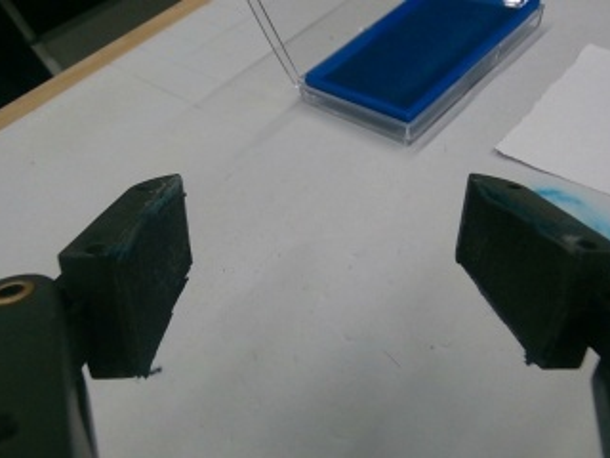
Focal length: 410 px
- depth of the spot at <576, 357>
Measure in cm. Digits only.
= 7.9
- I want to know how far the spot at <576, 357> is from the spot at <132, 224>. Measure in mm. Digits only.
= 89
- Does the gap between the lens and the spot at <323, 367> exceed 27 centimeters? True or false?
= false
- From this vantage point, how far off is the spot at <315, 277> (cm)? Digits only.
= 18.4
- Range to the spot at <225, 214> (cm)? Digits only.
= 22.1
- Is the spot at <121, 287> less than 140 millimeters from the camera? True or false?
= true
